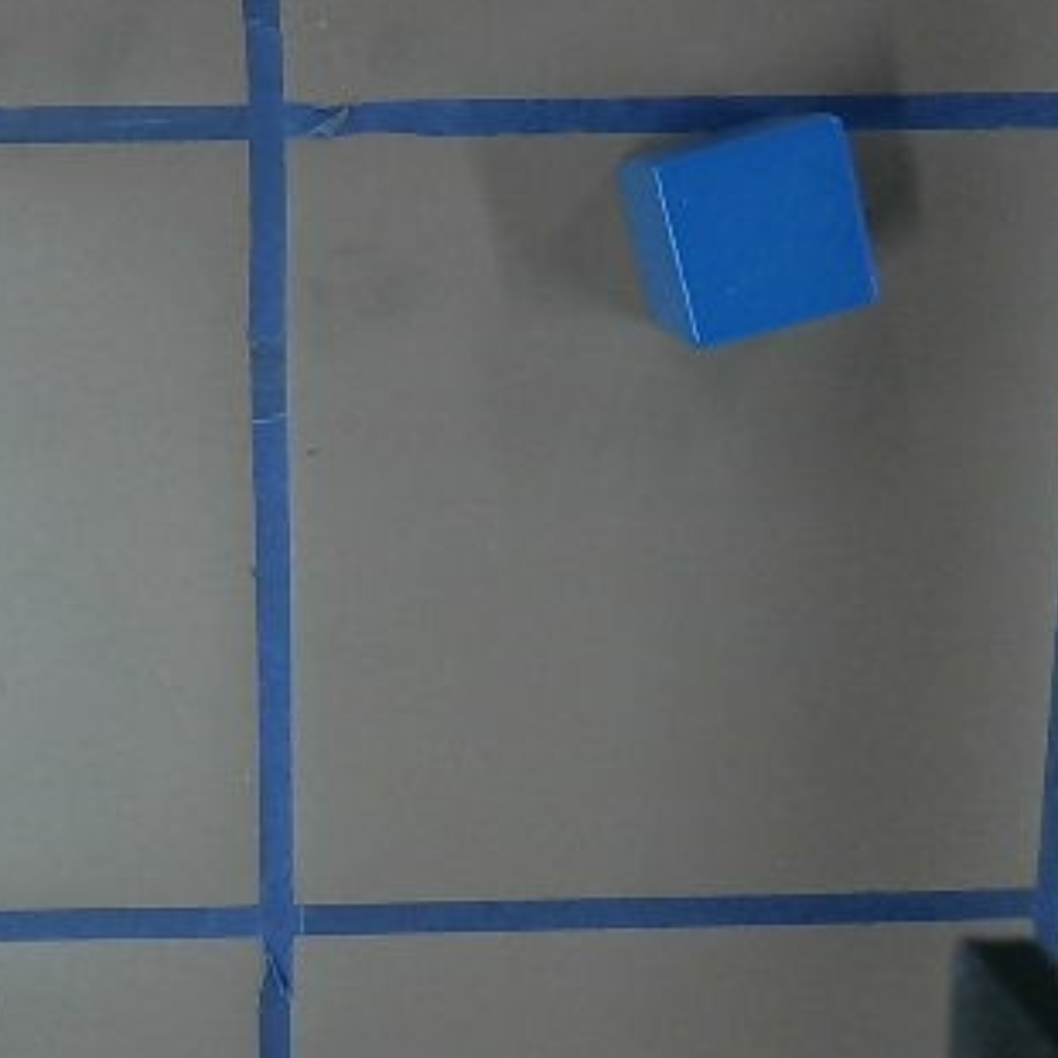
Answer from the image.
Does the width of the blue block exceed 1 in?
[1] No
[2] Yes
[2] Yes
